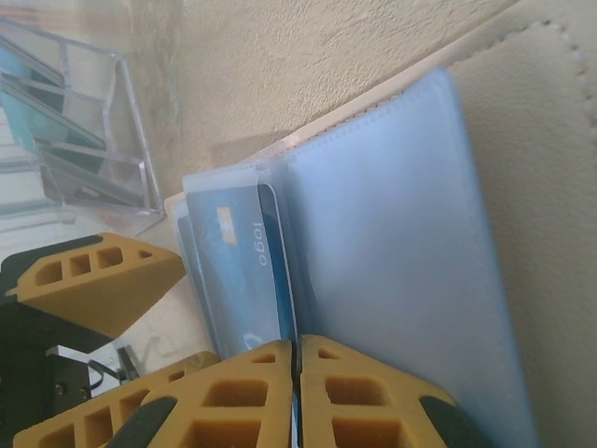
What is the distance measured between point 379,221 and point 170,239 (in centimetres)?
16.4

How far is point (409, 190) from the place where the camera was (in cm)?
6.2

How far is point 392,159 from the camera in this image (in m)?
0.06

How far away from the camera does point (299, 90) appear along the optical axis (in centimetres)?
8.8

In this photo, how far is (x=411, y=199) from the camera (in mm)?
62

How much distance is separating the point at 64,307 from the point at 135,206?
2.72 inches

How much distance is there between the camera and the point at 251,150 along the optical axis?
113 millimetres

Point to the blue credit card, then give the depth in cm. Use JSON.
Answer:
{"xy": [244, 271], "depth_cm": 10.3}

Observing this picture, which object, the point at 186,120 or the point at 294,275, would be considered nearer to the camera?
the point at 294,275

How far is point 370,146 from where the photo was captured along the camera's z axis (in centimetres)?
6.8

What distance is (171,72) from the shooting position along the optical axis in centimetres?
15.4

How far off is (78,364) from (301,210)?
163 millimetres

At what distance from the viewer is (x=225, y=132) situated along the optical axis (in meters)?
0.12

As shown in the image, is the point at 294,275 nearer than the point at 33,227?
Yes

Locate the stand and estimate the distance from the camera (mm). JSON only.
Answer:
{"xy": [74, 139], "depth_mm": 189}

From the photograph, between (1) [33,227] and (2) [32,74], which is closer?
(2) [32,74]

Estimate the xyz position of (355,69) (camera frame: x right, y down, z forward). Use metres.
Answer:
(0.012, -0.030, 0.072)

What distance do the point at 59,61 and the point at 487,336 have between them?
8.93 inches

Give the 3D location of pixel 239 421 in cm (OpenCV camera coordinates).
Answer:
(-0.9, 3.2, 5.9)
